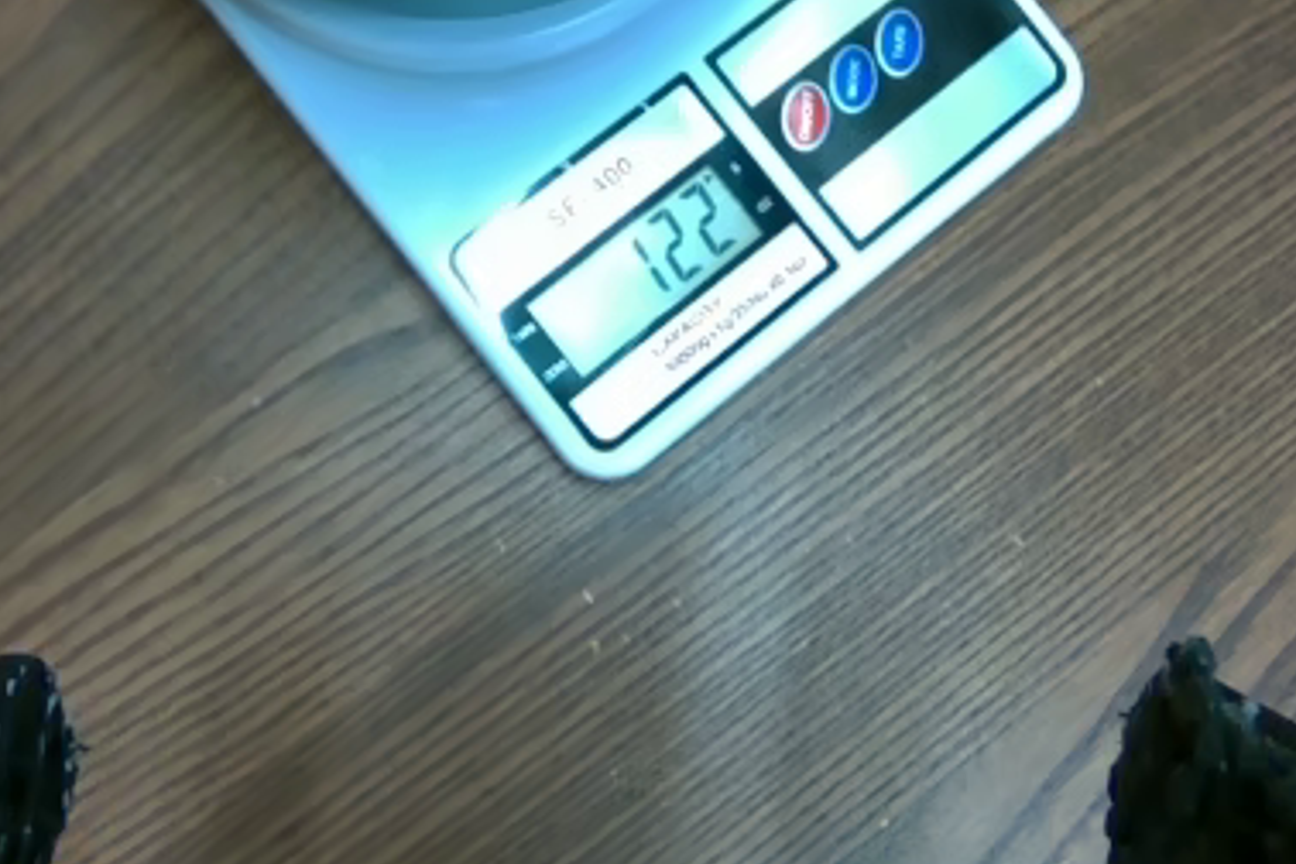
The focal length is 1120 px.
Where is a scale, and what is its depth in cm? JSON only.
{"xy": [653, 159], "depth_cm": 24.7}
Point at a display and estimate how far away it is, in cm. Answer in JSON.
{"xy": [690, 234], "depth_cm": 24.7}
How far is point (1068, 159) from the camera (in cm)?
27.1
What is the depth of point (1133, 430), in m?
0.26
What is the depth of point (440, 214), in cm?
24.3
